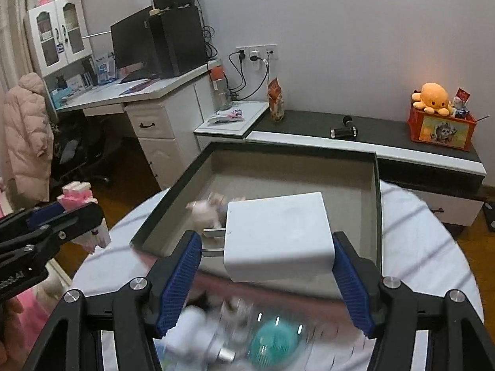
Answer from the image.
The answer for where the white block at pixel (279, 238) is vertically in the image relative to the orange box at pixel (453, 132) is down.
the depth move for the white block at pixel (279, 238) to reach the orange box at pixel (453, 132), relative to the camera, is farther
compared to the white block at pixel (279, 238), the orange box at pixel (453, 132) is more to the right in this shot.
